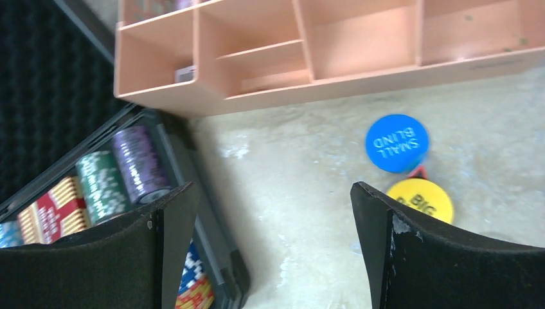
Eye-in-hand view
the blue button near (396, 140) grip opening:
2.0 inches
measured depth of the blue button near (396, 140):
9.3 inches
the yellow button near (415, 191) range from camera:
8.5 inches
